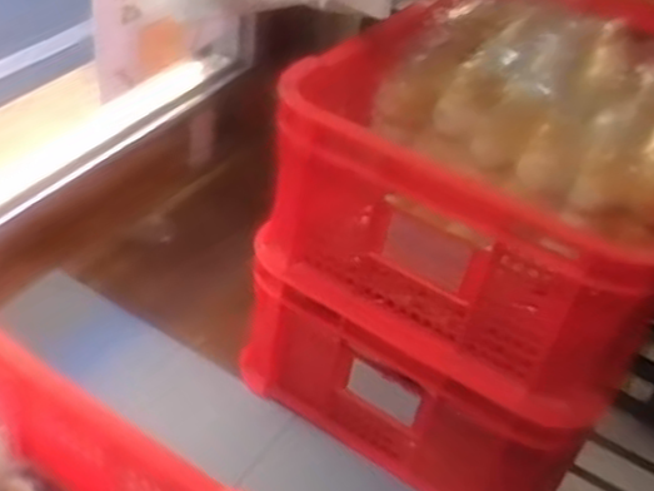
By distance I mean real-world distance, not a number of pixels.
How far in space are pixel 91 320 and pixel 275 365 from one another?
0.229 meters

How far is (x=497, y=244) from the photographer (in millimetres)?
728

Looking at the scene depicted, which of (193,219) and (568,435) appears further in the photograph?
(193,219)

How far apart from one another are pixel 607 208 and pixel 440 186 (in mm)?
198

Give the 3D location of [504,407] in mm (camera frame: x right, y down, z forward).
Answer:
(154, 141, 773)

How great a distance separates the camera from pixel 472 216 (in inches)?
28.88

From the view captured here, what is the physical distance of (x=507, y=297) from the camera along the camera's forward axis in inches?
29.26

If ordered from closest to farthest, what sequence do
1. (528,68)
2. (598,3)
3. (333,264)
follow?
(333,264), (528,68), (598,3)

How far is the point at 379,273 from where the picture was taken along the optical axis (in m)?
0.806

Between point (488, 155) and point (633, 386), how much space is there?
992 mm

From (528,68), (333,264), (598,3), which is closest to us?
(333,264)

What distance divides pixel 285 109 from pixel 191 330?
1.622 ft

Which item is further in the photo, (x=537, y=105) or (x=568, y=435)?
(x=537, y=105)

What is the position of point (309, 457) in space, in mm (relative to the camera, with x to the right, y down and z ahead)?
(-20, 235, 962)

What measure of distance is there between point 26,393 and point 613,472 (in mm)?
1137

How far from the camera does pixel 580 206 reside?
33.11 inches

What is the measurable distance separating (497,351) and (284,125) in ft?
0.889

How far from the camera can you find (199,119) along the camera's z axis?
3.919 feet

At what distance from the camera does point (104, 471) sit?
2.332 ft

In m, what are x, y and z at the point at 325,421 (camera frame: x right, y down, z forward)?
(-0.002, 0.189, 0.936)

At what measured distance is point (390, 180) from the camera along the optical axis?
2.477 ft

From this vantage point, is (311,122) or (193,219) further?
(193,219)

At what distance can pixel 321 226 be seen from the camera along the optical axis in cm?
81.3
